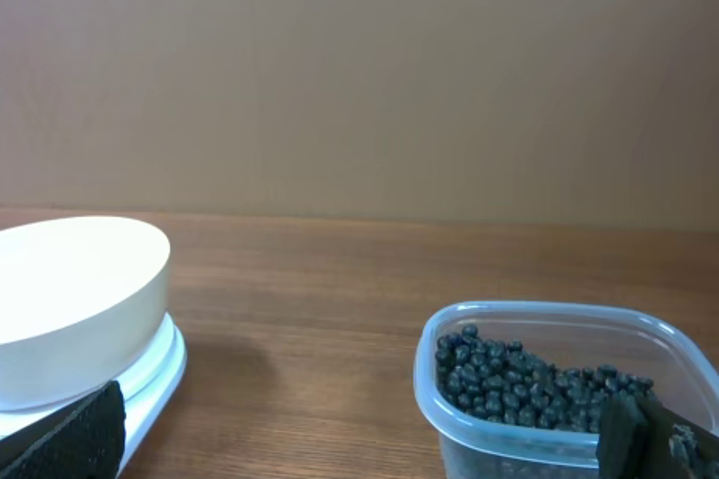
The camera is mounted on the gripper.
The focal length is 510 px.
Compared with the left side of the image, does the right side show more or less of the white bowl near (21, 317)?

less

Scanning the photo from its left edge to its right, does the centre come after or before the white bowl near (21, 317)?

after

